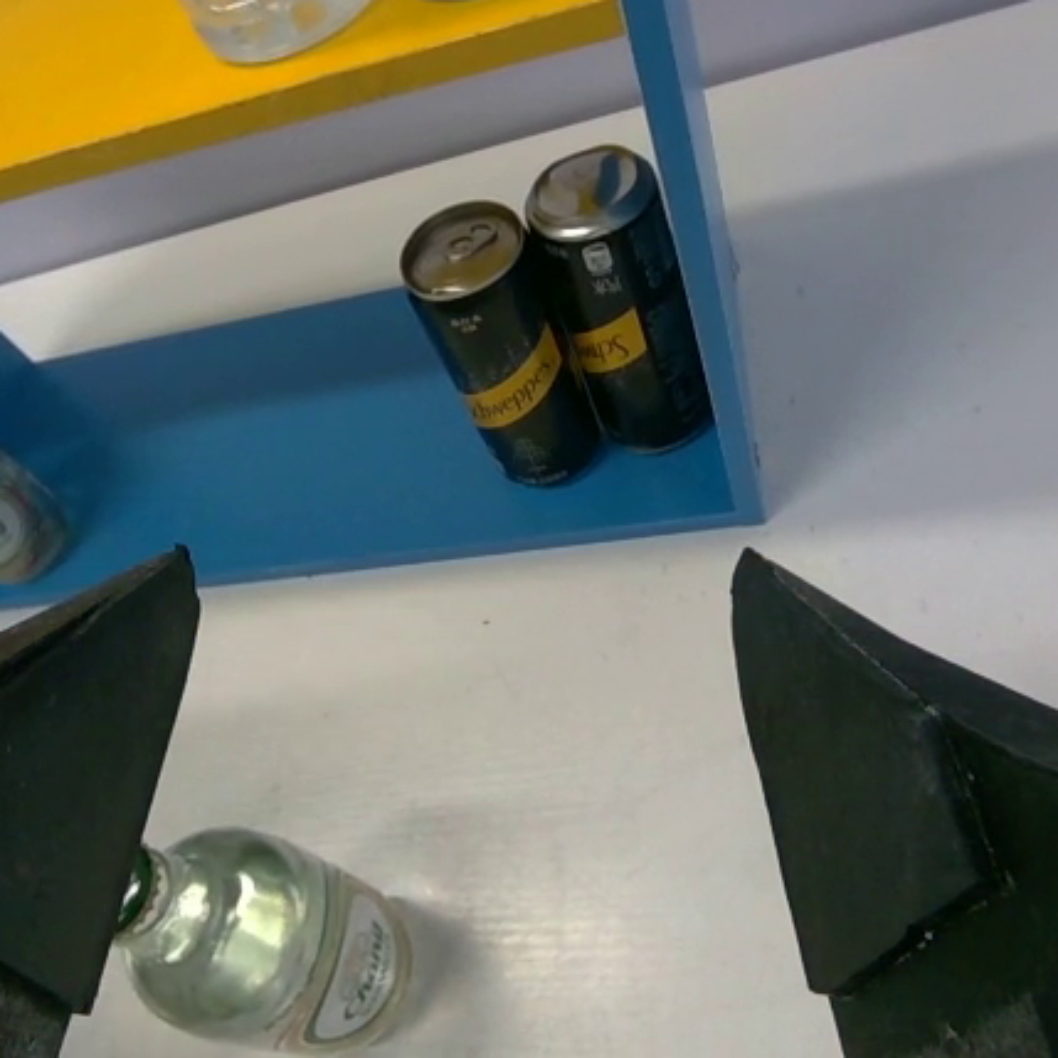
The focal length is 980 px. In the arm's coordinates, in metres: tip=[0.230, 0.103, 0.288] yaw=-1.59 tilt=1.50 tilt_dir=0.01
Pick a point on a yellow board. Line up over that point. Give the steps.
Yellow board: pixel (25, 60)
Where the gripper would land: (726, 920)
Error right in the image ≈ -0.180 m
Error up in the image ≈ 0.249 m
Image right, in the arm's axes = (cos(yaw), sin(yaw)) = (cos(-1.59), sin(-1.59)) = (-0.019, -1.000)
Image up, in the arm's axes = (-sin(yaw), cos(yaw)) = (1.000, -0.019)
Move = error right × image right + error up × image up = -0.180 × (-0.019, -1.000) + 0.249 × (1.000, -0.019) = (0.252, 0.175) m
New position = tip + move = (0.230, 0.103) + (0.252, 0.175) = (0.482, 0.278) m
Length of the move = √(0.252² + 0.175²) = 0.307 m
Lined up before moving (within 0.02 m)? 0.307 ≥ 0.02, so no
